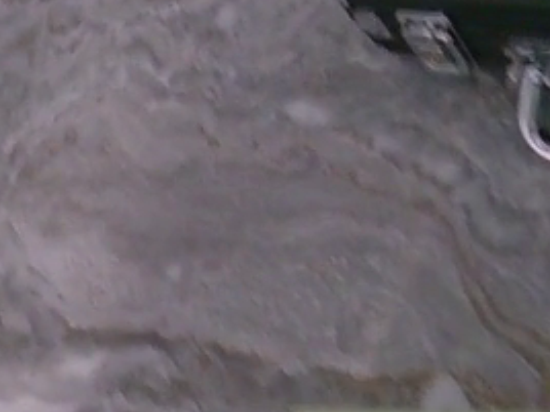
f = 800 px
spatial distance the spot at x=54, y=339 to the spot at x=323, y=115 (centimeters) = 21.5
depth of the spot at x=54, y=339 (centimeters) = 48.8
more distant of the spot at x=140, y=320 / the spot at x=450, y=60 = spot at x=140, y=320
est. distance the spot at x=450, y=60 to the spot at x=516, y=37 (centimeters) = 3.6
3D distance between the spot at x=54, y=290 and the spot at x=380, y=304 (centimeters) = 23.6
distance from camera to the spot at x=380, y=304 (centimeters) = 37.0
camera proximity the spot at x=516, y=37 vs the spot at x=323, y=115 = spot at x=516, y=37
